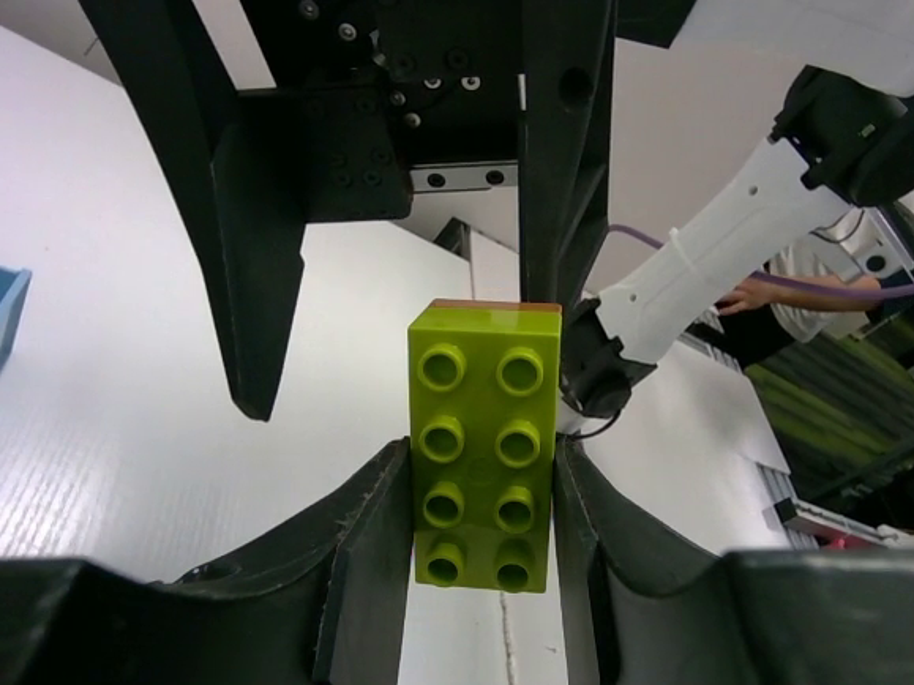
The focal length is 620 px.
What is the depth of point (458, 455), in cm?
13.2
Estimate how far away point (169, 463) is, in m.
0.40
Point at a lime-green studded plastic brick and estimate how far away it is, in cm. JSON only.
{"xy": [482, 355], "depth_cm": 12.8}
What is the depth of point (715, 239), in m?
0.45
